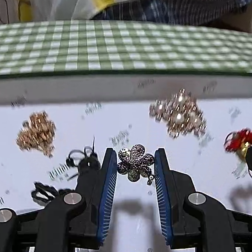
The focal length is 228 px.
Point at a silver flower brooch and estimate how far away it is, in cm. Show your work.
Pixel: (136, 162)
Endpoints: (135, 144), (135, 181)
Apparent span = 181 − 144 = 37 px
Physical span ≈ 2.2 cm
Distance from the camera = focal length × physical span / apparent span = 228 × 2.2 / 37 = 13.6 cm
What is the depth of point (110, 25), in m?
0.40
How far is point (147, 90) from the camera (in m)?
0.23
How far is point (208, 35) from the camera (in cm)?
42.3
